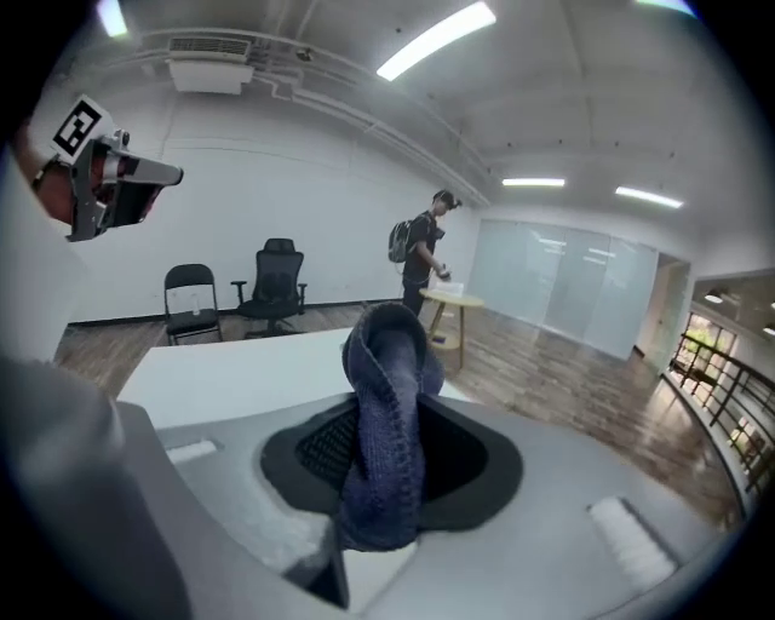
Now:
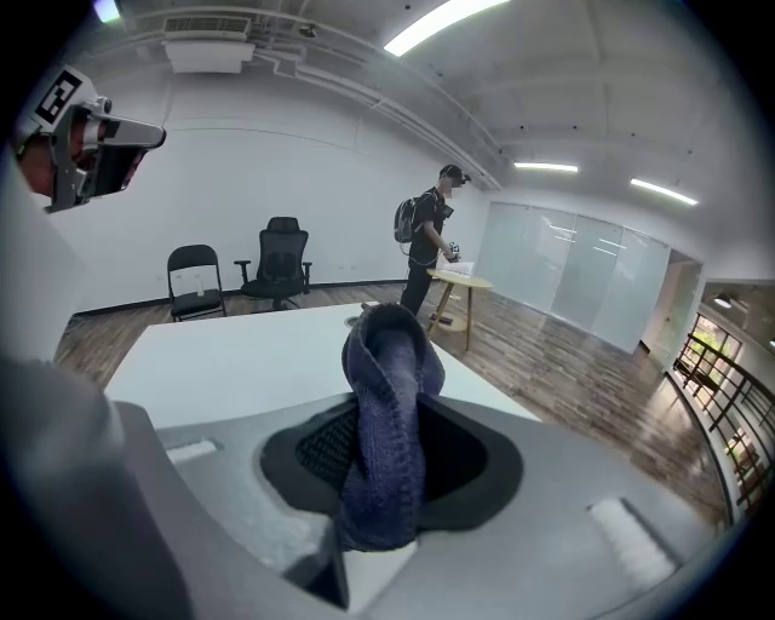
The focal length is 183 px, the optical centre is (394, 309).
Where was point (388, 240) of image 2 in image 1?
[382, 260]
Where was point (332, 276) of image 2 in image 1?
[327, 296]
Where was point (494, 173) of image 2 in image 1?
[484, 191]
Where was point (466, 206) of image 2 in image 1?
[457, 224]
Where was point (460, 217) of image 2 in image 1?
[452, 235]
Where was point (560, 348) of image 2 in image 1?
[553, 360]
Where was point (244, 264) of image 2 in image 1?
[240, 285]
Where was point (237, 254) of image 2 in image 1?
[234, 275]
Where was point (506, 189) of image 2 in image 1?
[496, 206]
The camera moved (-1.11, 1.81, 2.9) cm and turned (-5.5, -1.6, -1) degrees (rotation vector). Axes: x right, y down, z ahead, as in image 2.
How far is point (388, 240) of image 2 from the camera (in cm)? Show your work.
Same point in image 1: (382, 260)
Lens distortion: small
Without the rotation = (382, 260) rotated by (5.5, 1.6, 1) degrees = (388, 241)
Disparity in y = 241 − 240 = 1 px, too small to triangulate
Estimated depth ≈ 288.1 cm
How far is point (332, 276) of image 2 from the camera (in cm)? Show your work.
Same point in image 1: (327, 296)
Lens distortion: small
Without the rotation = (327, 296) rotated by (5.5, 1.6, 1) degrees = (332, 277)
Disparity in y = 277 − 276 = 1 px, too small to triangulate
Estimated depth ≈ 260.3 cm
